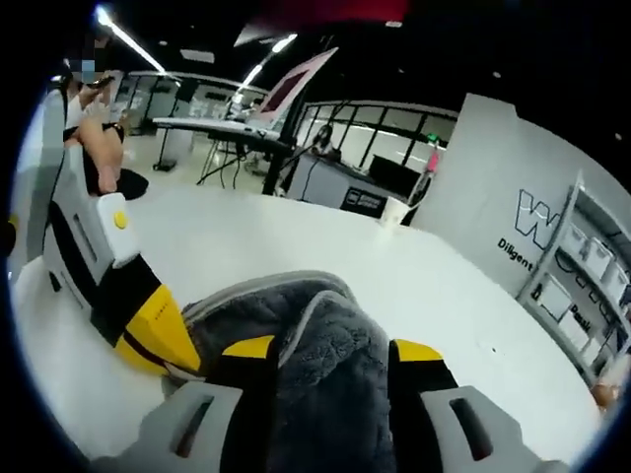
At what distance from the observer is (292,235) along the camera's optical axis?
31.1 centimetres

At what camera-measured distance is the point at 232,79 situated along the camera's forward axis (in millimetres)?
3986

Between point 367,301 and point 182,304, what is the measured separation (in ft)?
0.631

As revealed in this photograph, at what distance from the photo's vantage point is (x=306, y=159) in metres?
2.529

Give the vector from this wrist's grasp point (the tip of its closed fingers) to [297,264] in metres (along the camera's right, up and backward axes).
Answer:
(-0.049, 0.033, -0.119)

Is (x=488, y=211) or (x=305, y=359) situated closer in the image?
(x=305, y=359)

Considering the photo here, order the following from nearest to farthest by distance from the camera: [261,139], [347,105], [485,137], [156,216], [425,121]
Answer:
[156,216] < [261,139] < [485,137] < [425,121] < [347,105]

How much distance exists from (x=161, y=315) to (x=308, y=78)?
0.465 meters

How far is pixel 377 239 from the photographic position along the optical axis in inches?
17.67

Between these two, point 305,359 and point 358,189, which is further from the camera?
point 358,189

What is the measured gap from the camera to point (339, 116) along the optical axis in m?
4.859

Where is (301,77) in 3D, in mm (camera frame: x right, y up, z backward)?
(-64, 391, -362)

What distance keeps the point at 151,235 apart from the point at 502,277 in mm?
2741

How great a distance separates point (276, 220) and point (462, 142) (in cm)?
269.2

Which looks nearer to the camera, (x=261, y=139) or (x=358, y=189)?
(x=261, y=139)

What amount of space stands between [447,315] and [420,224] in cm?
242.3

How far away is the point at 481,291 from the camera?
1.513 ft

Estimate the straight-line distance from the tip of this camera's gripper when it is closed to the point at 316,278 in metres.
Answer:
0.046

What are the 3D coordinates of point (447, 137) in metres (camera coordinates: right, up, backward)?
(2.003, 1.843, -2.767)

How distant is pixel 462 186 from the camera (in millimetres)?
2034

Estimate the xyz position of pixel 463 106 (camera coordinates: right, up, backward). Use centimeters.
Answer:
(177.9, 183.8, -184.7)

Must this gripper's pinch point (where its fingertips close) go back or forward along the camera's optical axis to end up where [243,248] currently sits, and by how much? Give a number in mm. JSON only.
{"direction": "forward", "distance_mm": 101}

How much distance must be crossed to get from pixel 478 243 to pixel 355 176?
64.59 inches

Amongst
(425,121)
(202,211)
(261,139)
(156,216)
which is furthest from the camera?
(425,121)

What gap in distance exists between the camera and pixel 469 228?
203.2 centimetres

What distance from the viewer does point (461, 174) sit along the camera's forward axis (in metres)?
2.027

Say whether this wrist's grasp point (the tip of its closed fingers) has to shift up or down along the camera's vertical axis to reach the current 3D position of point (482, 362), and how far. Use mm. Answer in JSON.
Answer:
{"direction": "down", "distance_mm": 105}
